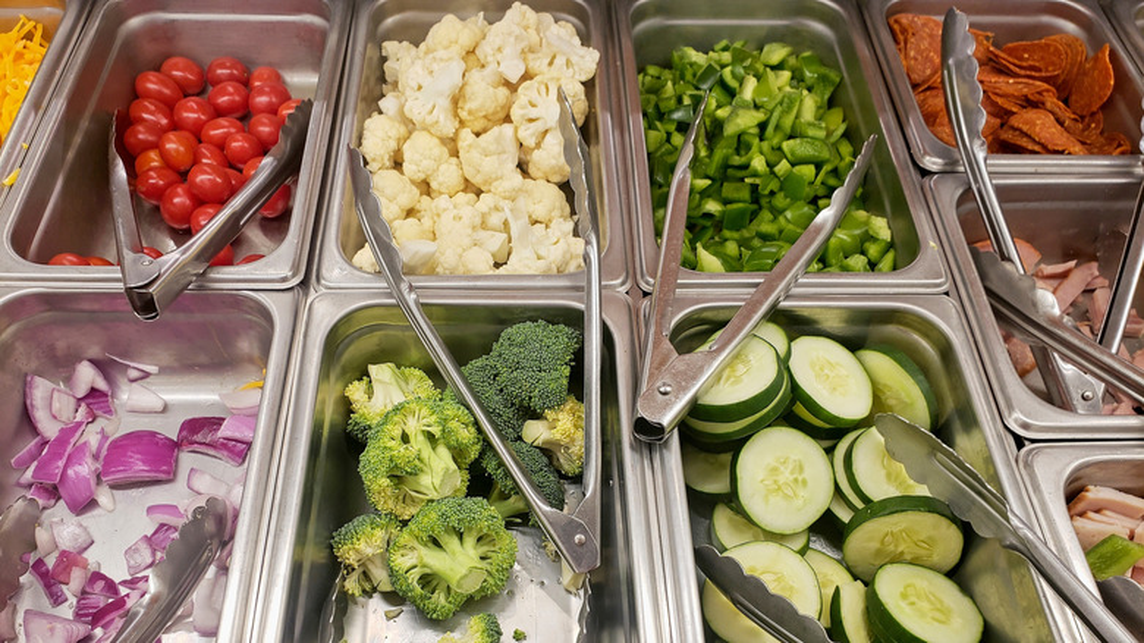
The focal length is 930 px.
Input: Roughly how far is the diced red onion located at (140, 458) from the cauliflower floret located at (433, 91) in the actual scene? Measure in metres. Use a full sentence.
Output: Measured point to point, the diced red onion located at (140, 458) and the cauliflower floret located at (433, 91) are 0.239 metres apart.
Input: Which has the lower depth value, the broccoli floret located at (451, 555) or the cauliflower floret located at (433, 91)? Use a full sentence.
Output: Looking at the broccoli floret located at (451, 555) and the cauliflower floret located at (433, 91), the camera sits closer to the broccoli floret.
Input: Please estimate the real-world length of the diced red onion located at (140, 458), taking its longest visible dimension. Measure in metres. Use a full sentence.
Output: The span of the diced red onion located at (140, 458) along its longest direction is 0.036 metres.
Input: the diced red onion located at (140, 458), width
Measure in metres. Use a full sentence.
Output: Edge to edge, the diced red onion located at (140, 458) spans 0.024 metres.
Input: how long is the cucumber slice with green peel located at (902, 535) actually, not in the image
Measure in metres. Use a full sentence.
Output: Tip to tip, the cucumber slice with green peel located at (902, 535) measures about 0.049 metres.
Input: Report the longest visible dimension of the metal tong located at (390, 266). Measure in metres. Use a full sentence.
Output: In real life, the metal tong located at (390, 266) is about 0.210 metres long.
